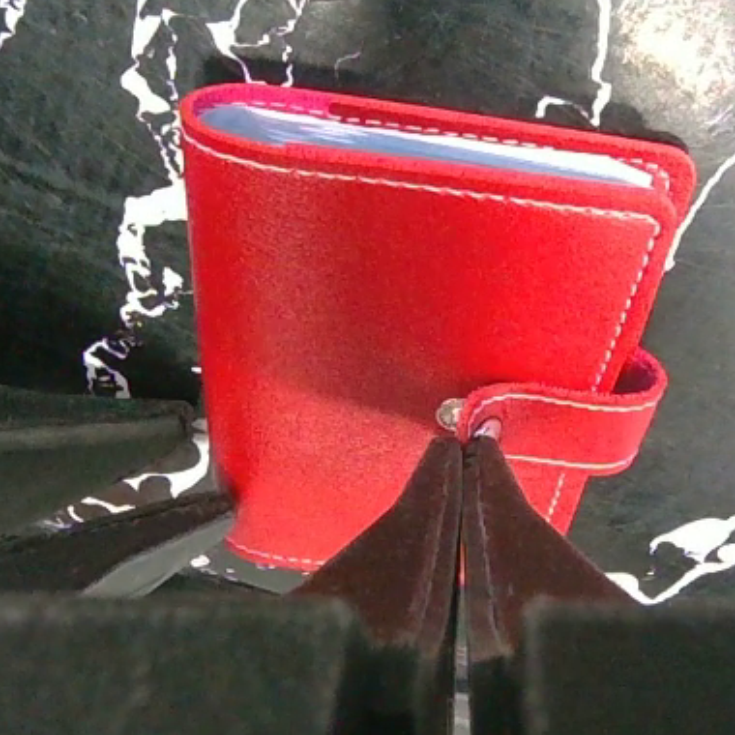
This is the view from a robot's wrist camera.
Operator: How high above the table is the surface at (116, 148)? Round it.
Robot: Its height is 0.00m.
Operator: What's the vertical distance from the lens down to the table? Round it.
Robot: It's 0.12m up.
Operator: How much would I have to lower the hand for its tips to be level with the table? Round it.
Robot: I'd estimate 0.02m.
